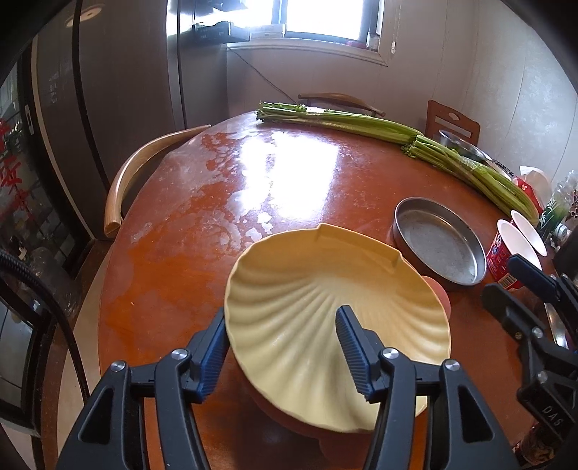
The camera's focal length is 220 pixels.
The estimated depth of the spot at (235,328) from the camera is 109 millimetres.
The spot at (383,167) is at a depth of 347 millimetres.
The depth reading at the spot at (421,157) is 403 millimetres.
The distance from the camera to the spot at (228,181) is 275 millimetres.
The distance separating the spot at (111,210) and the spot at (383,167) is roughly 493 millimetres.
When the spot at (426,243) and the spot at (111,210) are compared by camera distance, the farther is the spot at (111,210).
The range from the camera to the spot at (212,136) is 388 millimetres.
